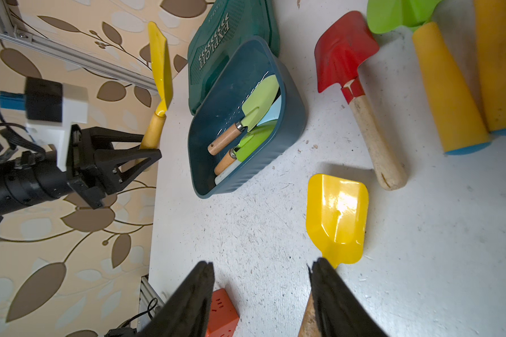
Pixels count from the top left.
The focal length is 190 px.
### What movement along the gripper's own three axes takes its tips to the blade at (346, 44)?
Right 9.3 centimetres, up 10.3 centimetres, forward 17.2 centimetres

### Which way to the wooden handle at (392, 176) from the tool tip, left or right?
Right

### distance from camera to the lidless dark teal storage box at (254, 63)?
29.3 centimetres

### What vertical jog, in the gripper frame, puts the fingertips in line with the lidless dark teal storage box at (254, 63)?
Up 8.6 centimetres

### sideways move needed to align with the lidless dark teal storage box at (254, 63)?
Left 0.8 centimetres

